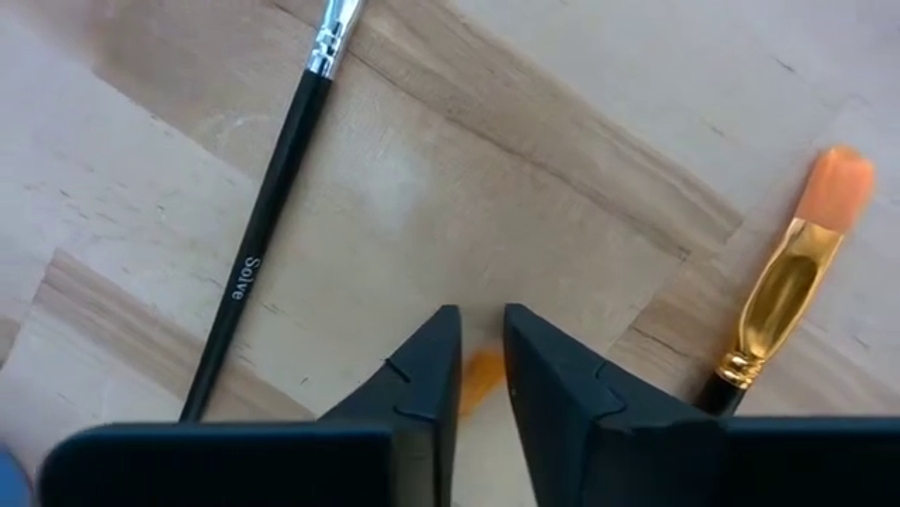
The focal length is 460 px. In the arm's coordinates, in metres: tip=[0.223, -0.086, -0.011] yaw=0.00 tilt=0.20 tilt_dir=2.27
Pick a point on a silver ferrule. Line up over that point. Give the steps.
Silver ferrule: pixel (332, 49)
Spot straight below the gripper: (490, 322)
Error right in the picture ≈ -0.036 m
Error up in the picture ≈ 0.063 m
Picture right, in the arm's axes = (cos(yaw), sin(yaw)) = (cos(0.00), sin(0.00)) = (1.000, 0.000)
Picture up, in the arm's axes = (-sin(yaw), cos(yaw)) = (0.000, 1.000)
Move = error right × picture right + error up × picture up = -0.036 × (1.000, 0.000) + 0.063 × (0.000, 1.000) = (-0.036, 0.063) m
Target = tip + move = (0.223, -0.086) + (-0.036, 0.063) = (0.187, -0.023) m
Length of the move = √((-0.036)² + 0.063²) = 0.073 m
Lined up before moving (within 0.02 m)? 0.073 ≥ 0.02, so no
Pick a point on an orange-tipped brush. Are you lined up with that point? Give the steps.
Orange-tipped brush: pixel (841, 176)
Spot straight below the gripper: (490, 322)
Error right in the picture ≈ 0.073 m
Error up in the picture ≈ 0.037 m
Picture right, in the arm's axes = (cos(yaw), sin(yaw)) = (cos(0.00), sin(0.00)) = (1.000, 0.000)
Picture up, in the arm's axes = (-sin(yaw), cos(yaw)) = (0.000, 1.000)
Move = error right × picture right + error up × picture up = 0.073 × (1.000, 0.000) + 0.037 × (0.000, 1.000) = (0.073, 0.037) m
Target = tip + move = (0.223, -0.086) + (0.073, 0.037) = (0.296, -0.049) m
Length of the move = √(0.073² + 0.037²) = 0.082 m
Lined up (within 0.02 m)? 0.082 ≥ 0.02, so no
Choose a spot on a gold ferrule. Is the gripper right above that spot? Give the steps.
Gold ferrule: pixel (789, 282)
Spot straight below the gripper: (490, 322)
Error right in the picture ≈ 0.065 m
Error up in the picture ≈ 0.014 m
Picture right, in the arm's axes = (cos(yaw), sin(yaw)) = (cos(0.00), sin(0.00)) = (1.000, 0.000)
Picture up, in the arm's axes = (-sin(yaw), cos(yaw)) = (0.000, 1.000)
Move = error right × picture right + error up × picture up = 0.065 × (1.000, 0.000) + 0.014 × (0.000, 1.000) = (0.065, 0.014) m
Target = tip + move = (0.223, -0.086) + (0.065, 0.014) = (0.288, -0.072) m
Length of the move = √(0.065² + 0.014²) = 0.066 m
Lined up (within 0.02 m)? 0.066 ≥ 0.02, so no
